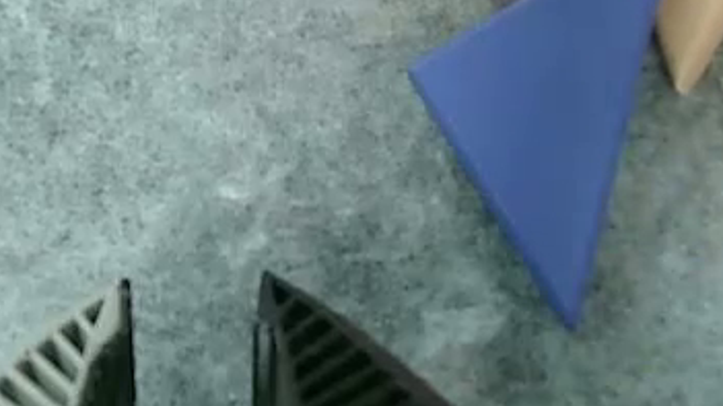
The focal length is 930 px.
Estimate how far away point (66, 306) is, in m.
0.152
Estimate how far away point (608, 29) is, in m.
0.143
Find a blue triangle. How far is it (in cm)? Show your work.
Pixel: (528, 95)
Edge pixels: (415, 66), (627, 120)
Apparent size = √((627 - 415)² + (120 - 66)²) = 219 px
Actual size ≈ 3.3 cm
Depth = focal length × actual size / apparent size = 930 × 3.3 / 219 = 14.0 cm
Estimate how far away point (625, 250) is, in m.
0.150
